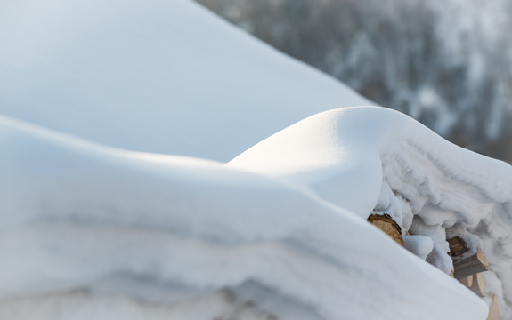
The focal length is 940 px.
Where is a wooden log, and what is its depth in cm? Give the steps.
Pixel: (470, 265)
Opposite edges: (454, 273), (485, 259)
Apparent size = √((485 − 454)² + (273 − 259)²) = 34 px
True size ≈ 12.0 cm
Distance = focal length × true size / apparent size = 940 × 12.0 / 34 = 331.8 cm
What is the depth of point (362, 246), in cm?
229.7
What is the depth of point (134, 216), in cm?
204.6
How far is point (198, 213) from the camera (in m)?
2.090
